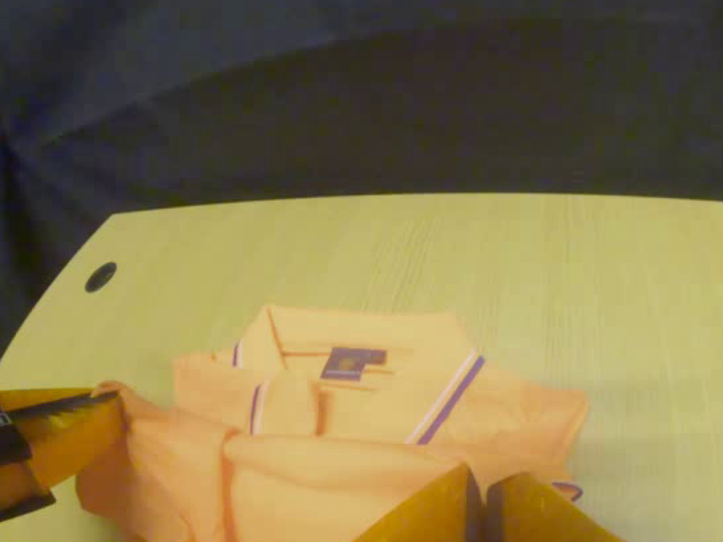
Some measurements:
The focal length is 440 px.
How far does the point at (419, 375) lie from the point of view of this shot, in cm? 25.0
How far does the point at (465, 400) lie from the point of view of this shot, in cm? 23.4
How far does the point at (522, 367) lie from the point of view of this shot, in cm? 24.0
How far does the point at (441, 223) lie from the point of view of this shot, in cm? 37.5
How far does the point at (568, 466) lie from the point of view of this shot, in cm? 18.0
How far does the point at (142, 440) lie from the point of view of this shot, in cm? 24.0
